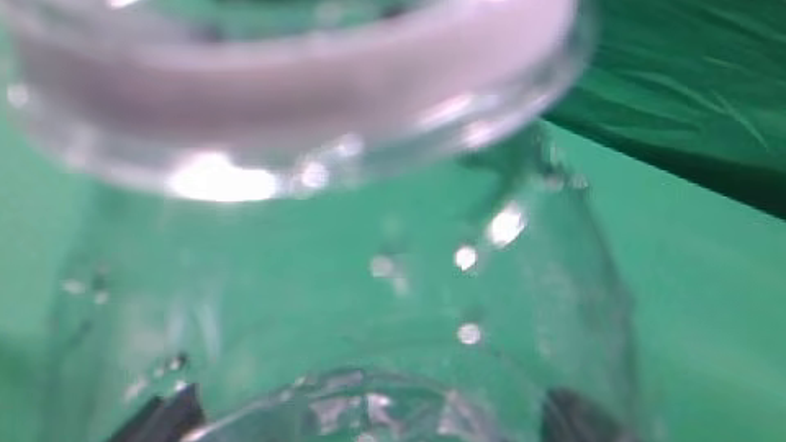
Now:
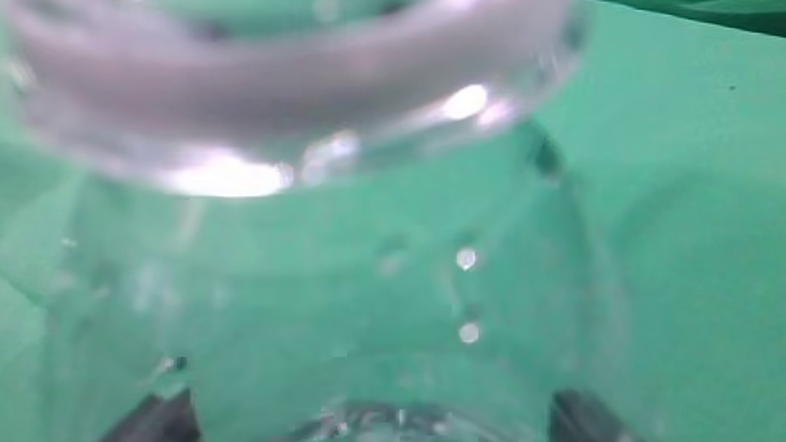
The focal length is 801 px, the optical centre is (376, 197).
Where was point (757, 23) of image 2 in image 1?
[663, 154]
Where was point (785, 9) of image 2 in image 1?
[688, 149]
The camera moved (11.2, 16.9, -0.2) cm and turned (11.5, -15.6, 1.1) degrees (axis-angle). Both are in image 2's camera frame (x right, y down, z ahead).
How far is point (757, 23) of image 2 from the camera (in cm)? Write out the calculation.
In image 1: (663, 154)
Lens distortion: small
Without the rotation = (663, 154) rotated by (-11.5, 15.6, -1.1) degrees = (949, 314)
Shift in y = 314 - 23 = 291 px
Pixels from centre = 314 - 197 = 117 px
Depth = (focal length × move down - pixels from centre × move ahead) / shift = (801 × 16.9 - 117 × (-0.2)) / 291 = (13536.9 - (-23.4)) / 291 = 13560.3 / 291 = 46.6 cm
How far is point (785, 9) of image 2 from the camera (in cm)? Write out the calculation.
In image 1: (688, 149)
Lens distortion: small
Without the rotation = (688, 149) rotated by (-11.5, 15.6, -1.1) degrees = (982, 308)
Shift in y = 308 - 9 = 299 px
Pixels from centre = 308 - 197 = 111 px
Depth = (focal length × move down - pixels from centre × move ahead) / shift = (801 × 16.9 - 111 × (-0.2)) / 299 = (13536.9 - (-22.2)) / 299 = 13559.1 / 299 = 45.3 cm
